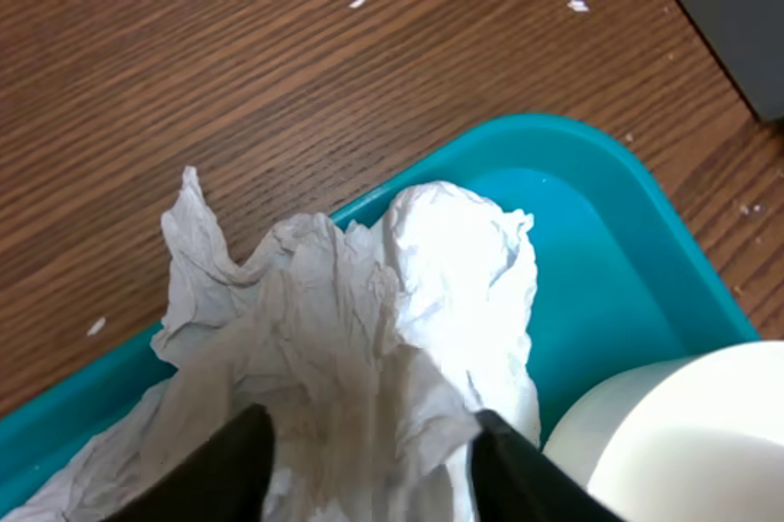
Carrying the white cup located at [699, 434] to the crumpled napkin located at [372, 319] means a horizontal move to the left in the frame.
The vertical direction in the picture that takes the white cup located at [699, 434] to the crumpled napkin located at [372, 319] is up.
